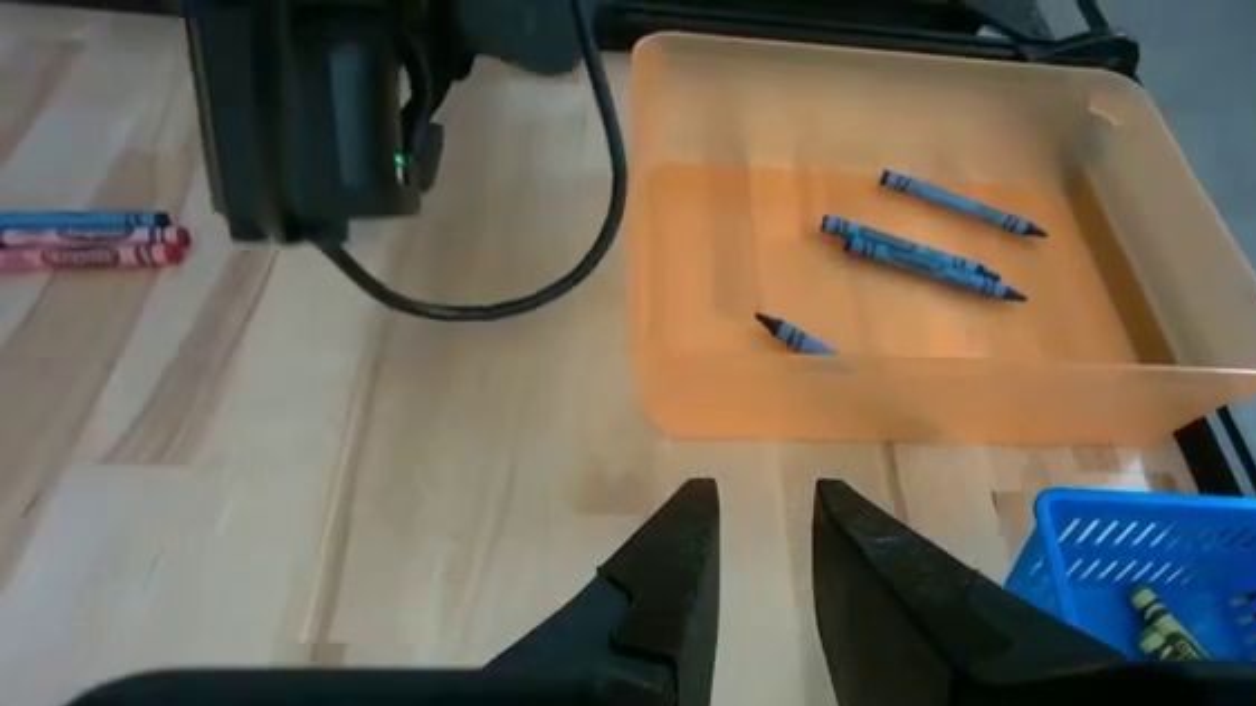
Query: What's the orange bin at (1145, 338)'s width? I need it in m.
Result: 0.266 m
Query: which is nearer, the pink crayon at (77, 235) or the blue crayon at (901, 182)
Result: The pink crayon is nearer.
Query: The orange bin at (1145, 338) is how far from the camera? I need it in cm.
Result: The camera is 34.5 cm from the orange bin at (1145, 338).
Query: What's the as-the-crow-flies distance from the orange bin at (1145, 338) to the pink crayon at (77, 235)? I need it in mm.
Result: Roughly 480 mm.
